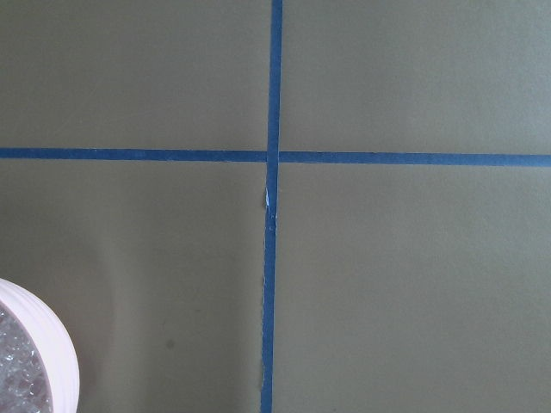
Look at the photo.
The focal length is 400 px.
Give me the depth of point <519, 58>. (in cm) A rough figure will do. Number only.
35
Find the real distance, not the image one, between point <274, 21> and point <100, 222>. (in cm) A rough figure will do. Number only.
24
What distance is there between point <341, 329> and point <372, 106> in cm? A rough figure will do. Number only.
20
how far point <317, 389> from point <383, 237>
(in cm) A rough figure will do. Number only.
15
What's the distance to point <372, 106> from the camera position in cm? A rough figure will do. Number only.
36
